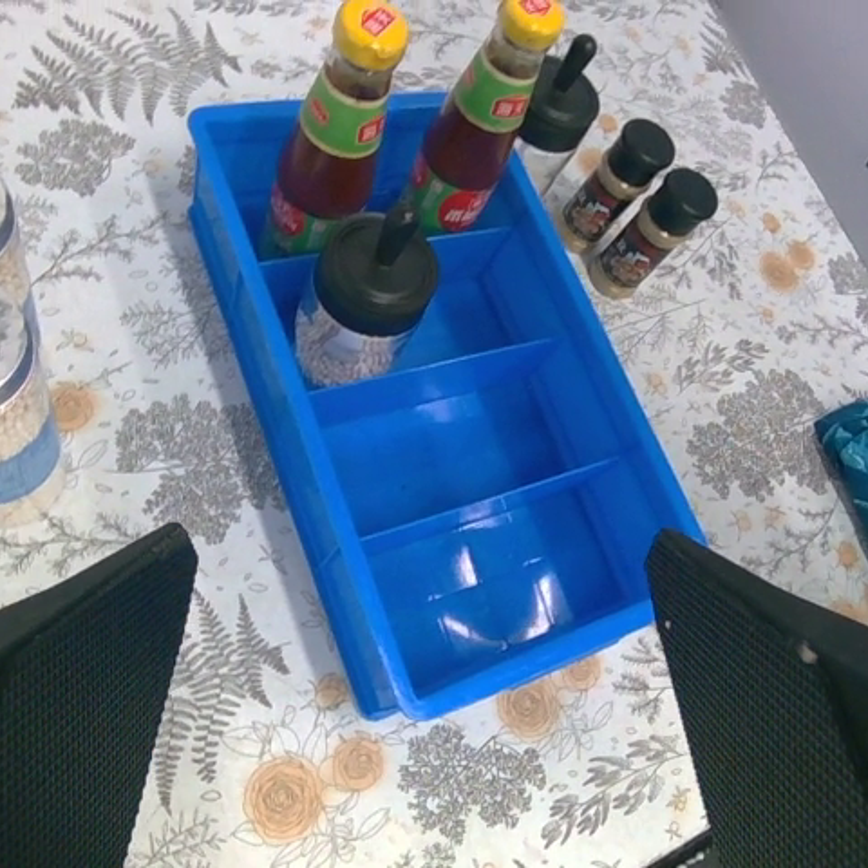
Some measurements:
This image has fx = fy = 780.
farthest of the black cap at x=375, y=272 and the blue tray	the blue tray
